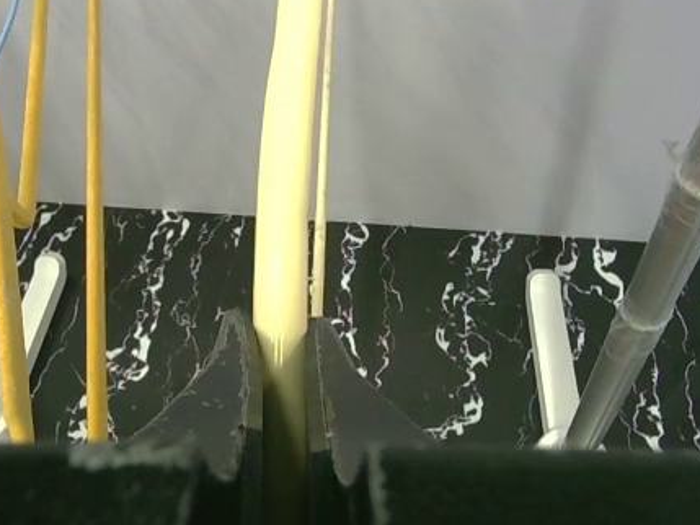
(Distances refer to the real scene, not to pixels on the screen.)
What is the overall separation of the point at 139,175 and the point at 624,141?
0.488 meters

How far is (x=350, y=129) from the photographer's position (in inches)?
23.71

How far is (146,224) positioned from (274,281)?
63.9 centimetres

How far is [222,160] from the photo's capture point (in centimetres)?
65.8

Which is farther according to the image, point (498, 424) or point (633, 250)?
point (633, 250)

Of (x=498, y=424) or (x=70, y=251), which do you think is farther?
(x=70, y=251)

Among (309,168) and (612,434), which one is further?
(612,434)

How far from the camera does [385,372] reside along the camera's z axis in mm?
610

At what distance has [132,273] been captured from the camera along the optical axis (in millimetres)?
687

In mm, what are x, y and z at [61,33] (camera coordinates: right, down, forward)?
(-256, -203, 540)

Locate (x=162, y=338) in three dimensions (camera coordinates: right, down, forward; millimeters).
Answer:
(-191, 77, 639)

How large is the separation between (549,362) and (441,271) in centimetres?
14.3

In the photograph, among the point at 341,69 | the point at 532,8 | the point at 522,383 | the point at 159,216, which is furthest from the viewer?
the point at 159,216

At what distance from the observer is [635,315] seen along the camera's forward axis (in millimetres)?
332

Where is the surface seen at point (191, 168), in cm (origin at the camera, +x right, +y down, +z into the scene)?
(-17.1, -10.1, 67.4)

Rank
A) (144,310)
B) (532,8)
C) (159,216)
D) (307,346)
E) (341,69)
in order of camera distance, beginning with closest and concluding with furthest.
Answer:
(307,346) → (532,8) → (341,69) → (144,310) → (159,216)

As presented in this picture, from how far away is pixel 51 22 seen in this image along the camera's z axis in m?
0.531

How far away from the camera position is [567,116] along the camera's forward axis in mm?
563

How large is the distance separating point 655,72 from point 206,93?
380 millimetres

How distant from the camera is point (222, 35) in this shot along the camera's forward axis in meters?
0.527

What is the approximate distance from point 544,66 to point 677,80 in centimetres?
10.5

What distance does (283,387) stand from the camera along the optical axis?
0.392 feet

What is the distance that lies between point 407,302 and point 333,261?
0.091 meters
